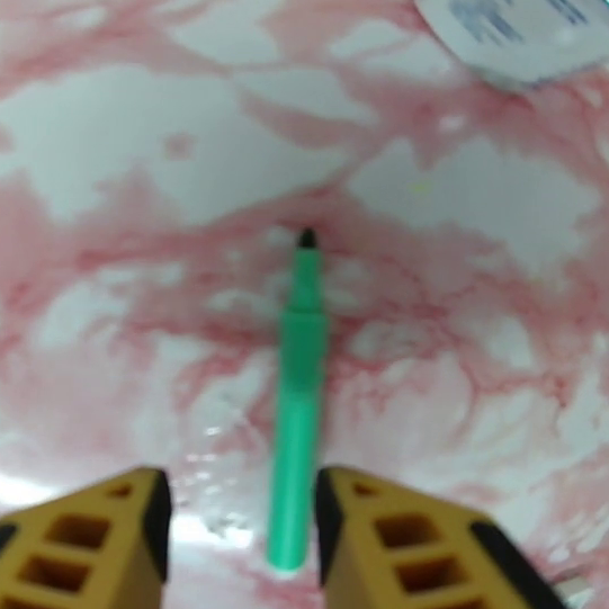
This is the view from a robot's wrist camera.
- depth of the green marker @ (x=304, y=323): 5.6 inches
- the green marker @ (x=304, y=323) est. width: 0.5 inches
